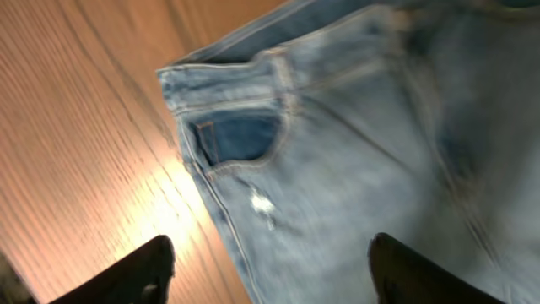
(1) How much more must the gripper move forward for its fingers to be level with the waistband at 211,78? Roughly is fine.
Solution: Roughly 17 cm
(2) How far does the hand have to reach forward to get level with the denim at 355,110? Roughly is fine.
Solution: Roughly 17 cm
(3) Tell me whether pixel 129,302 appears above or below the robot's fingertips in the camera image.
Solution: Below
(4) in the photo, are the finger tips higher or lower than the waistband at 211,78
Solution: Lower
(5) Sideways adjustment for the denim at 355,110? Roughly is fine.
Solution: 7 cm right
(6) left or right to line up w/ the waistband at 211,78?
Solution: Left
